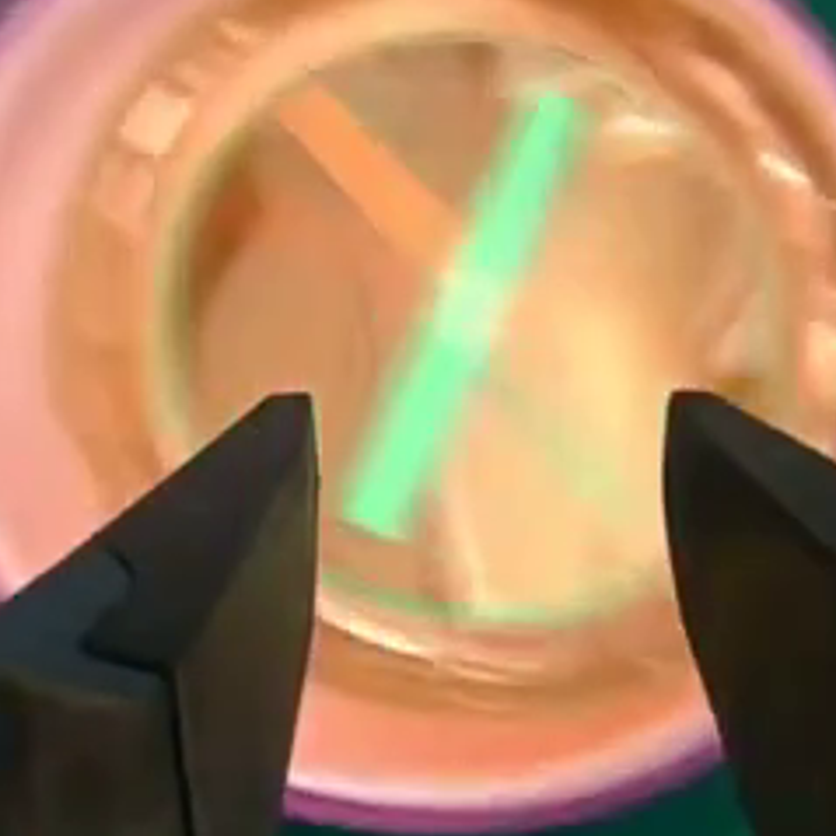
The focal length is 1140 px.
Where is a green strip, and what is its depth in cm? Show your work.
Pixel: (463, 316)
Edges: (367, 533), (565, 96)
Size in pixels = sqrt((565 - 367)^2 + (533 - 96)^2) = 480 px
Real size: about 9.3 cm
Distance = focal length * real size / size in pixels = 1140 * 9.3 / 480 = 22.1 cm
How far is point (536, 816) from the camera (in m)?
0.162
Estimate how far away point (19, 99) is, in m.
0.208
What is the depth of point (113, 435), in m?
0.191
